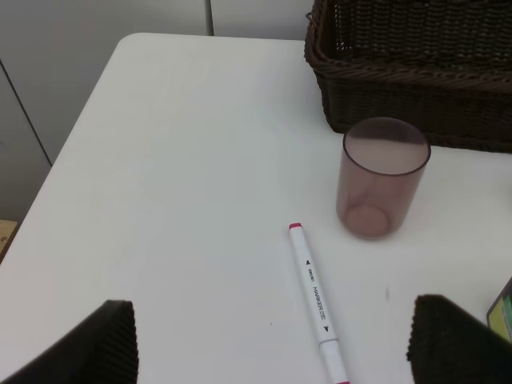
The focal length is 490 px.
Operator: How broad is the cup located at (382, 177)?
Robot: Something like 5.9 cm.
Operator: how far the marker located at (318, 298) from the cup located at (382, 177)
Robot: About 10.1 cm.
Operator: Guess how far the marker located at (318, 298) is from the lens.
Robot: About 36.0 cm.
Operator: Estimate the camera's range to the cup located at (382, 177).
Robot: Close to 34.2 cm.
